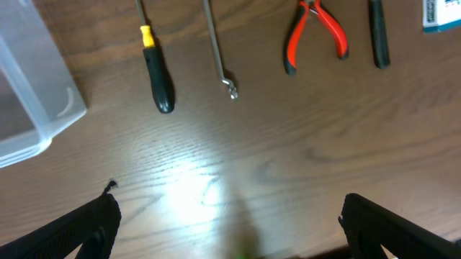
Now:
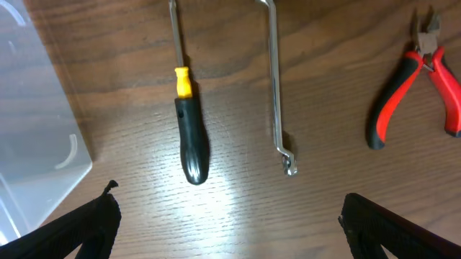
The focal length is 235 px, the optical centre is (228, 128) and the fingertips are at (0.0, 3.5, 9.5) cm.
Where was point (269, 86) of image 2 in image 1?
[208, 35]
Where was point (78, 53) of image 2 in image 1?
[67, 23]
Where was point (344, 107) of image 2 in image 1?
[265, 46]
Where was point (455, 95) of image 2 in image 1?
[336, 30]
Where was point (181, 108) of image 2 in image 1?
[148, 55]
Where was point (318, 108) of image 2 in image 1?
[246, 49]
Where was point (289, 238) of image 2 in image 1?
[244, 156]
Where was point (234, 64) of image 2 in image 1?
[182, 22]
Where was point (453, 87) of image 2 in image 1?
[333, 24]
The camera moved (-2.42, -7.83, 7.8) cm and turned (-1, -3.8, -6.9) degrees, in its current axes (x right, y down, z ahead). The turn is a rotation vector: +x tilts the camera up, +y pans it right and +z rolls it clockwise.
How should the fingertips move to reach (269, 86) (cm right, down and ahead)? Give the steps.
Match in image 1: (208, 35)
Lens distortion: small
Corrected for the turn = (208, 35) rotated by (1, 3.8, 6.9) degrees = (235, 30)
Shift in y = 30 - 86 = -56 px
Pixels from centre = 30 - 128 = -98 px
Depth = (focal length * move down - pixels from centre * move ahead) / shift = (235 * (-7.83) - (-98) * 7.8) / (-56) = (-1840.05 - (-764.4)) / (-56) = -1075.65 / (-56) = 19.2 cm
Right of the camera = (x - centre x) * depth / focal length = (269 - 228) * 19.2 / 235 = 3.3 cm
Down from the camera = (y - centre y) * depth / focal length = (86 - 128) * 19.2 / 235 = -3.4 cm
From the fingertips = (right, down, depth) - fingertips = (3.3, -3.4, 19.2) - (0.0, 3.5, 9.5) = (3.3, -6.9, 9.7) cm
Between the fingers? no
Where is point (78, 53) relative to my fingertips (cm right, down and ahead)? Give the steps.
Match in image 1: (67, 23)
Lens distortion: small
Corrected for the turn = (67, 23) rotated by (1, 3.8, 6.9) degrees = (101, 5)
Shift in y = 5 - 53 = -48 px
Pixels from centre = 5 - 128 = -123 px
Depth = (focal length * move down - pixels from centre * move ahead) / shift = (235 * (-7.83) - (-123) * 7.8) / (-48) = (-1840.05 - (-959.4)) / (-48) = -880.65 / (-48) = 18.3 cm
Right of the camera ≈ -11.8 cm
Down from the camera ≈ -6.0 cm
From the fingertips = (right, down, depth) - fingertips = (-11.8, -6.0, 18.3) - (0.0, 3.5, 9.5) = (-11.8, -9.5, 8.8) cm
Between the fingers? no
